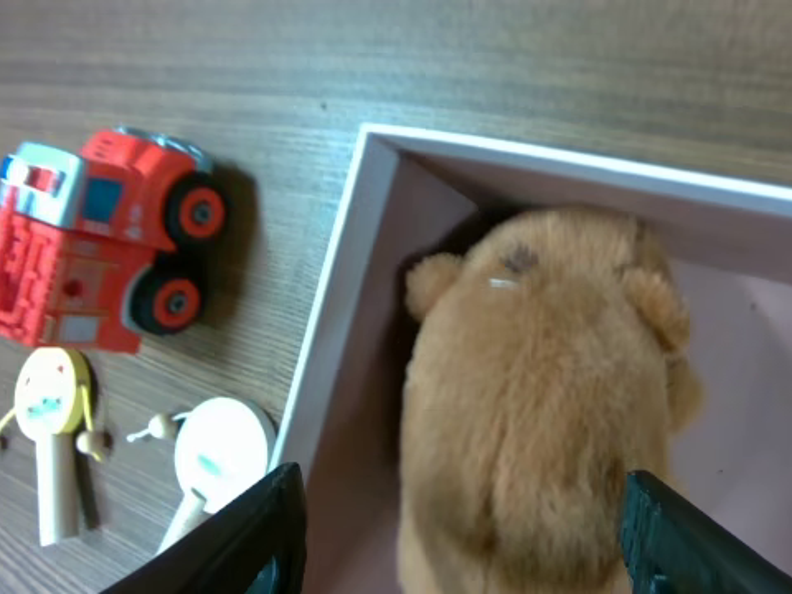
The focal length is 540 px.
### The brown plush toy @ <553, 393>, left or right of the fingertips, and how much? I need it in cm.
1.6 centimeters to the right

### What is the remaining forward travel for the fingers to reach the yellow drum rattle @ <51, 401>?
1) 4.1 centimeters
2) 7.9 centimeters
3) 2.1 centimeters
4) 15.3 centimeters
4

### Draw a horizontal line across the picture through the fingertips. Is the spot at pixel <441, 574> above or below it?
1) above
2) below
2

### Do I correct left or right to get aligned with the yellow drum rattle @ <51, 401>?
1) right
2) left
2

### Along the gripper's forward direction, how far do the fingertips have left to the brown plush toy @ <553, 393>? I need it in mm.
20 millimeters

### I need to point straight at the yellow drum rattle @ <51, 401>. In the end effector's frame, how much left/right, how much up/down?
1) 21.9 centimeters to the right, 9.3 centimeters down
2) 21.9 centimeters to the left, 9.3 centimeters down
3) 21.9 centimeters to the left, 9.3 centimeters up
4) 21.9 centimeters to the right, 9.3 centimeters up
2

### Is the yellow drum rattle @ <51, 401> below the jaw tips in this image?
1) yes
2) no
2

